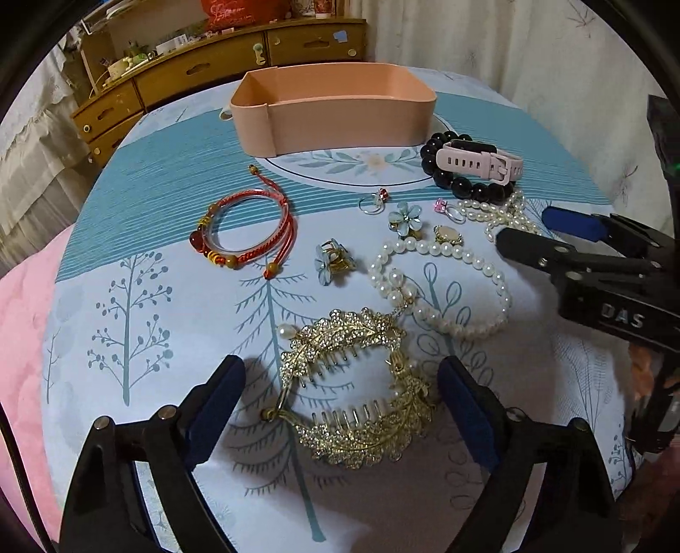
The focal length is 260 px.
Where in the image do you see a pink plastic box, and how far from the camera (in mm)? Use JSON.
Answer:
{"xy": [336, 117], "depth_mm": 166}

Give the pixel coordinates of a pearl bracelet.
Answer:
(446, 285)

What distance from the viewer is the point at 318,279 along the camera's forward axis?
0.137 m

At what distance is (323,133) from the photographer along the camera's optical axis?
17.8 cm

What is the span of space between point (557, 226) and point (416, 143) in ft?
0.454

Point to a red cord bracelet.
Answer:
(247, 234)

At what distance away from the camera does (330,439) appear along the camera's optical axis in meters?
0.096

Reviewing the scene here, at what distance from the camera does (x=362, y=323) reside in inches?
4.80

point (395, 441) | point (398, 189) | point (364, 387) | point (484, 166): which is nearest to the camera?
point (395, 441)

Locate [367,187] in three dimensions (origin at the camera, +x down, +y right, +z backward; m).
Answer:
(-0.069, 0.020, -0.170)

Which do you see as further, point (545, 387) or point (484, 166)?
point (484, 166)

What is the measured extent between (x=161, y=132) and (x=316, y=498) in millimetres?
402

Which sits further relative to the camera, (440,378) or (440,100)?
(440,100)

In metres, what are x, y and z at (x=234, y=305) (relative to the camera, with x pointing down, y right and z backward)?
(0.009, -0.055, -0.131)

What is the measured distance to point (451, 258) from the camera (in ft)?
0.472

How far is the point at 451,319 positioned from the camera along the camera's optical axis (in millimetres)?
126

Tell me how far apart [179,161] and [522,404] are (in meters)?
0.325

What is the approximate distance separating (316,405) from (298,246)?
0.087m

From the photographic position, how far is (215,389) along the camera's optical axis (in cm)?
8.3

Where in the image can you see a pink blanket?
(21, 340)

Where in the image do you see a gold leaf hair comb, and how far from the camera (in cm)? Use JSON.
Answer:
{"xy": [357, 391], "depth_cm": 11.2}

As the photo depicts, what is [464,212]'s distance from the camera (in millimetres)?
158
